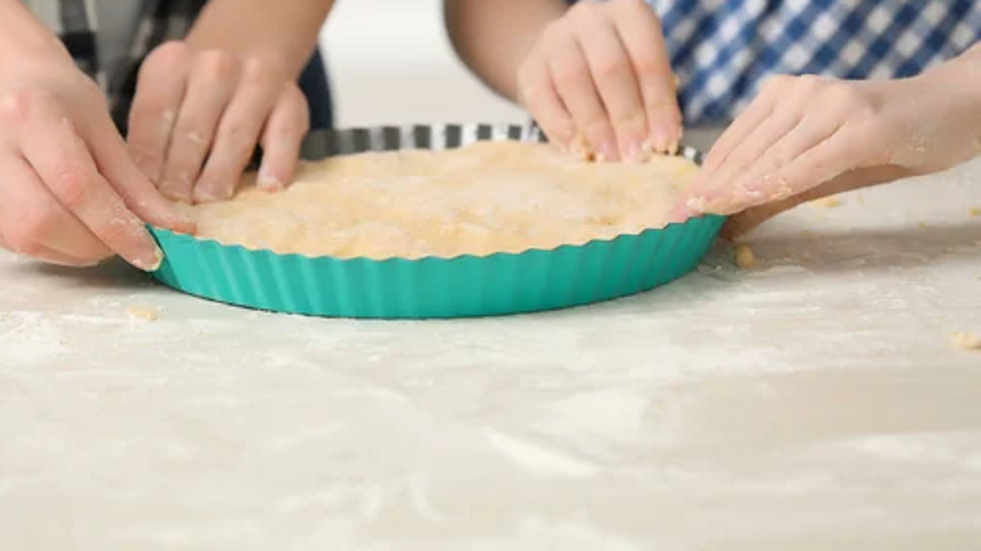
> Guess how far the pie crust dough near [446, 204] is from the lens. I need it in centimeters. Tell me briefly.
The pie crust dough near [446, 204] appears at a camera distance of 100.1 cm.
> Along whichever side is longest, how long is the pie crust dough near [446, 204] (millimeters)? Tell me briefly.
Judging from the image, the pie crust dough near [446, 204] is about 225 mm long.
